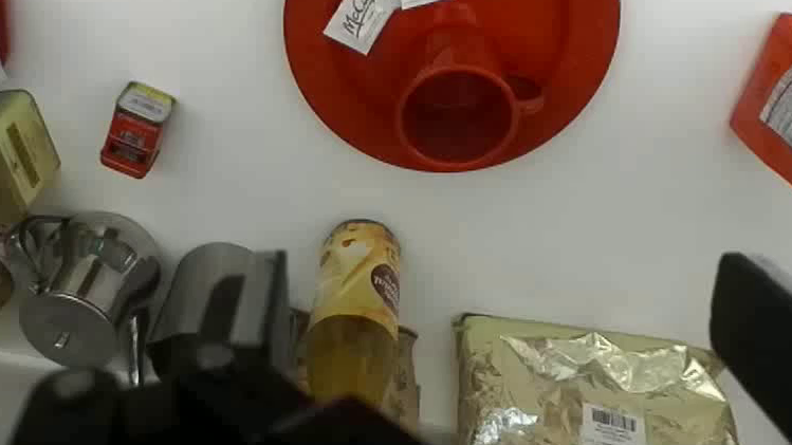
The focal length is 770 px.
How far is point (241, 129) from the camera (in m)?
0.714
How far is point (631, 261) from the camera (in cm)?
75.2
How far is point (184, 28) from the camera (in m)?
0.660
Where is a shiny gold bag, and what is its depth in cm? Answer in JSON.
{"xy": [593, 382], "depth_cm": 75.9}
